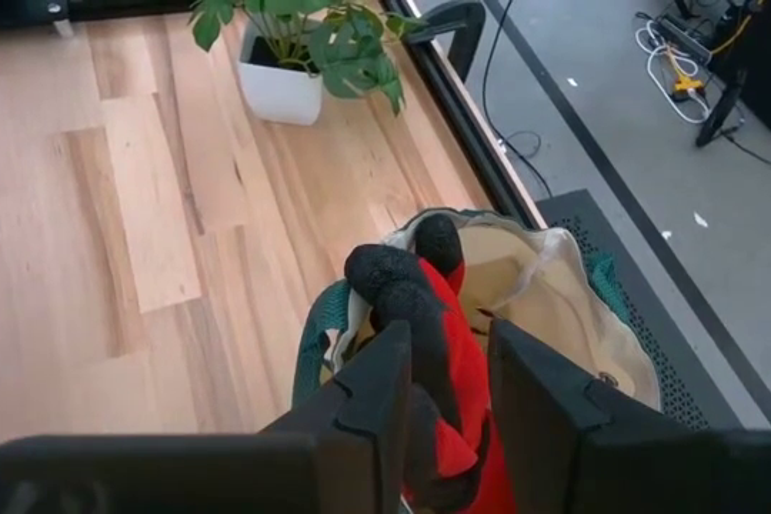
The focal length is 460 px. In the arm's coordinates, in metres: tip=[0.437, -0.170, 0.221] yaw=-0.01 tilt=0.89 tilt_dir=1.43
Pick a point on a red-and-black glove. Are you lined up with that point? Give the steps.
Red-and-black glove: at (434, 356)
Where the gripper would land if lowered straight down: (366, 457)
Gap right in the picture ≈ 0.012 m
Gap up in the picture ≈ 0.019 m
Picture right, in the arm's axes = (cos(yaw), sin(yaw)) = (cos(-0.01), sin(-0.01)) = (1.000, -0.010)
Picture up, in the arm's axes = (-sin(yaw), cos(yaw)) = (0.010, 1.000)
Move = gap right × picture right + gap up × picture up = 0.012 × (1.000, -0.010) + 0.019 × (0.010, 1.000) = (0.012, 0.019) m
Goal = tip + move = (0.437, -0.170) + (0.012, 0.019) = (0.449, -0.151) m
Length of the move = √(0.012² + 0.019²) = 0.022 m
Lined up (within 0.02 m)? 0.022 ≥ 0.02, so no
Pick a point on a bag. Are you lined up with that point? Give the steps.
Bag: at (583, 321)
Where the gripper would land if lowered straight down: (366, 457)
Gap right in the picture ≈ 0.101 m
Gap up in the picture ≈ 0.055 m
Picture right, in the arm's axes = (cos(yaw), sin(yaw)) = (cos(-0.01), sin(-0.01)) = (1.000, -0.010)
Picture up, in the arm's axes = (-sin(yaw), cos(yaw)) = (0.010, 1.000)
Move = gap right × picture right + gap up × picture up = 0.101 × (1.000, -0.010) + 0.055 × (0.010, 1.000) = (0.102, 0.054) m
Goal = tip + move = (0.437, -0.170) + (0.102, 0.054) = (0.539, -0.116) m
Length of the move = √(0.102² + 0.054²) = 0.115 m
Lined up (within 0.02 m)? 0.115 ≥ 0.02, so no
